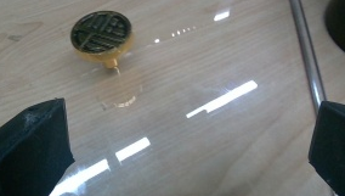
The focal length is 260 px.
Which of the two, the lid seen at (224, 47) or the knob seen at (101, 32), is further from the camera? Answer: the lid
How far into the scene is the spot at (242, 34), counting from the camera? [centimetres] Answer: 18.3 centimetres
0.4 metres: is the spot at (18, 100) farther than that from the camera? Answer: no
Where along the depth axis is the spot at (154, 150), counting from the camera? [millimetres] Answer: 139 millimetres
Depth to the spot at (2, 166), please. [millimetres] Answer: 56 millimetres
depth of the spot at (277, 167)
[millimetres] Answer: 134 millimetres
